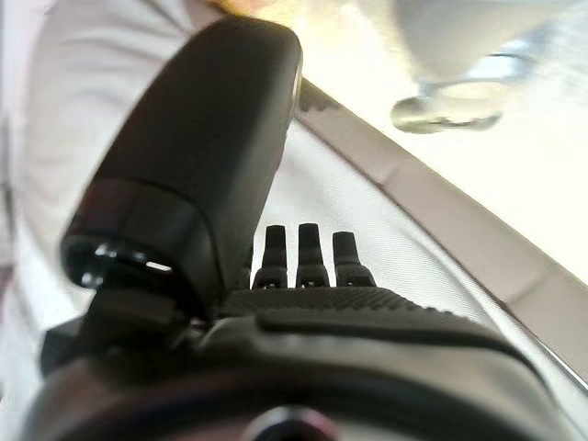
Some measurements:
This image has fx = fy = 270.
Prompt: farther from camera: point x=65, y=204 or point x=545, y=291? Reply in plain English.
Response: Between point x=65, y=204 and point x=545, y=291, the greater distance from the camera belongs to point x=65, y=204.

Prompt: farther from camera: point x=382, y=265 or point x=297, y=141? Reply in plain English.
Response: Between point x=382, y=265 and point x=297, y=141, the greater distance from the camera belongs to point x=297, y=141.

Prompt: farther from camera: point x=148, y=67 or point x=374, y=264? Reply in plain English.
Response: Between point x=148, y=67 and point x=374, y=264, the greater distance from the camera belongs to point x=148, y=67.

